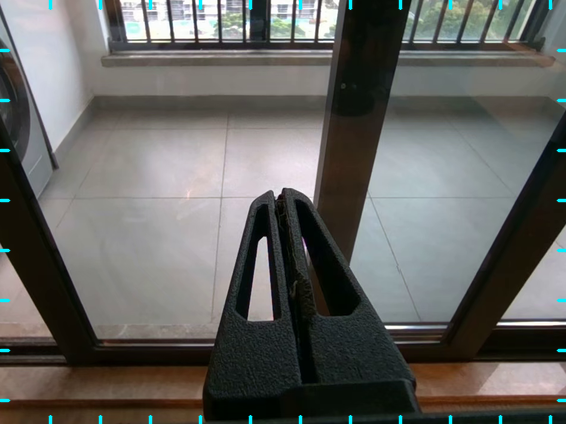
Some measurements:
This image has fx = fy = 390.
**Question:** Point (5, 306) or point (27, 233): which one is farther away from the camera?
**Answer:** point (5, 306)

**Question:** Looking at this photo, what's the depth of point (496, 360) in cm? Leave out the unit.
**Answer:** 96.7

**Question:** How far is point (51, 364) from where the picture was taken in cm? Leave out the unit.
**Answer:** 91.9

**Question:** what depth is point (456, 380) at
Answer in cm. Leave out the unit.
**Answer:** 92.9

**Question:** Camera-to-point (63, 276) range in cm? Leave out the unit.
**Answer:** 72.8

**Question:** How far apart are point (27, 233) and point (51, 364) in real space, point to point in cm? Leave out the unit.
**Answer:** 47.1

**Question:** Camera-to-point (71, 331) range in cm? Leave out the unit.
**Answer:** 83.4

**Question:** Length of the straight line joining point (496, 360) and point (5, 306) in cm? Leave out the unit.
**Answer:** 133.4

